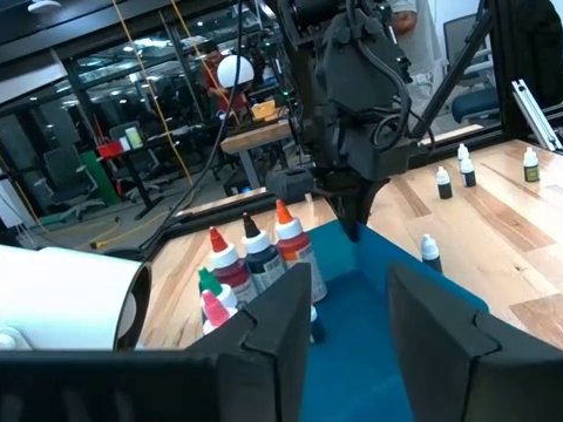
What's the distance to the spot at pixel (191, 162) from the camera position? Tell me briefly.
The estimated depth of the spot at pixel (191, 162) from the camera is 154.4 inches.
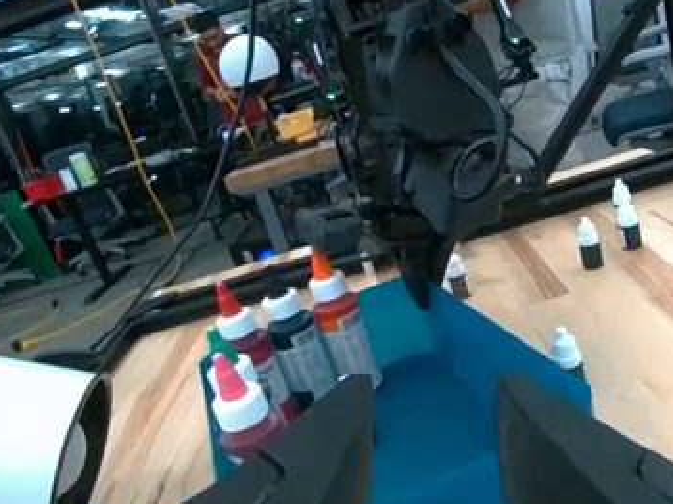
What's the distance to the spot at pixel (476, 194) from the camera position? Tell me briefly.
The estimated depth of the spot at pixel (476, 194) from the camera is 14.9 inches.
